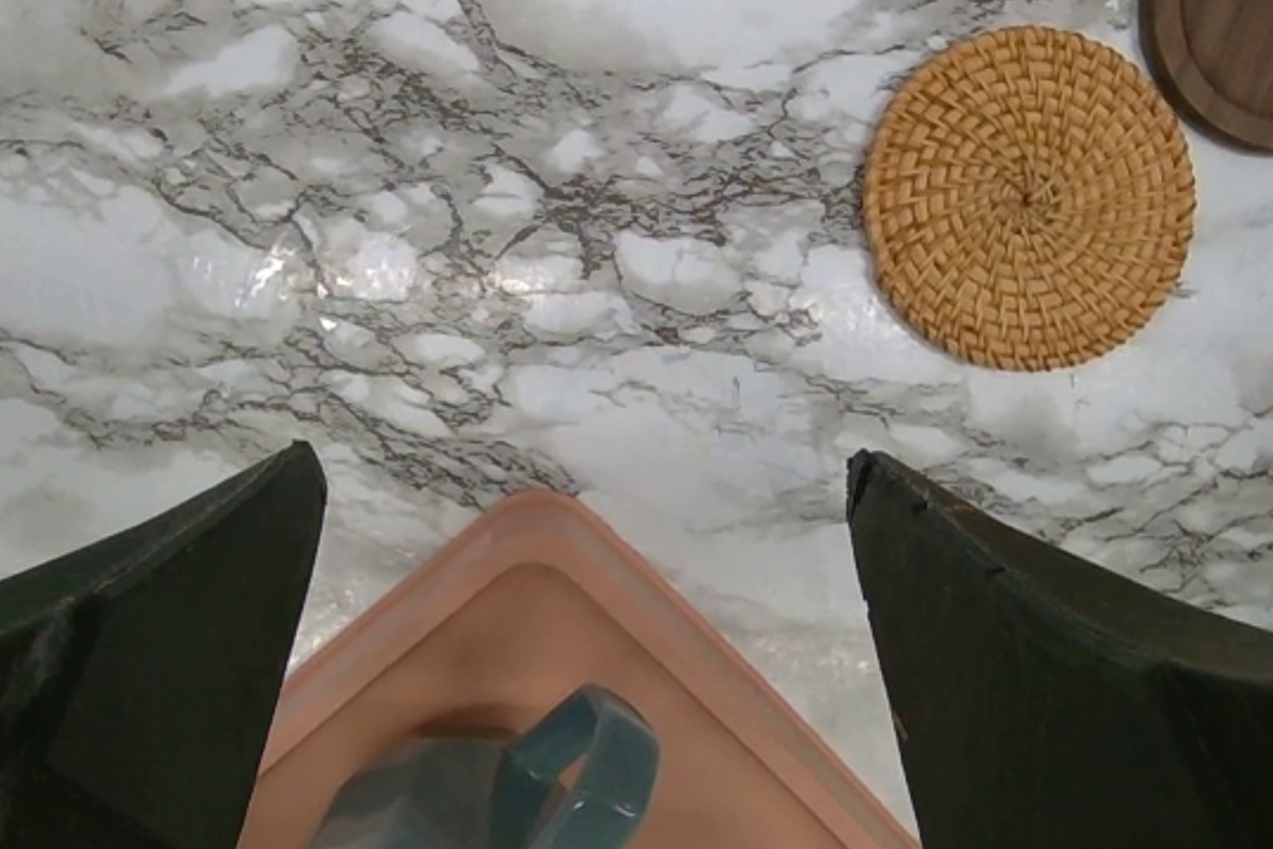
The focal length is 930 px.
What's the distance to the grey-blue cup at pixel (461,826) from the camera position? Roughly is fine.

Around 20 cm

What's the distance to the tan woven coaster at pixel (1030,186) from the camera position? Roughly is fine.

Around 29 cm

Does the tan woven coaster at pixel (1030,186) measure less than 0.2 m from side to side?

Yes

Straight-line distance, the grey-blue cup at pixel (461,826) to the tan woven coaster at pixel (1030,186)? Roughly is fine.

Around 24 cm

